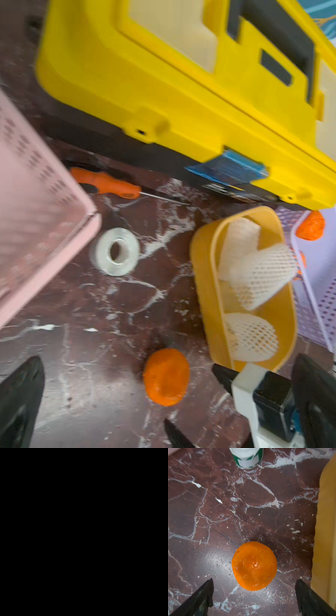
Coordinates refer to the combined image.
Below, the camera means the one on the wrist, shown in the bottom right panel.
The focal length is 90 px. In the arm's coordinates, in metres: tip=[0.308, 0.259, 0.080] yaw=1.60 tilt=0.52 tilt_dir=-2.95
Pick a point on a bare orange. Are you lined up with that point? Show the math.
Bare orange: pixel (254, 565)
Spot straight below the gripper: (256, 574)
Error right in the image ≈ -0.003 m
Error up in the image ≈ 0.010 m
Image right, in the arm's axes = (cos(yaw), sin(yaw)) = (cos(1.60), sin(1.60)) = (-0.029, 1.000)
Image up, in the arm's axes = (-sin(yaw), cos(yaw)) = (-1.000, -0.029)
Move = error right × image right + error up × image up = -0.003 × (-0.029, 1.000) + 0.010 × (-1.000, -0.029) = (-0.010, -0.003) m
Target = tip + move = (0.308, 0.259) + (-0.010, -0.003) = (0.298, 0.256) m
Distance to move = √((-0.010)² + (-0.003)²) = 0.010 m
Lined up (within 0.02 m)? 0.010 < 0.02, so yes
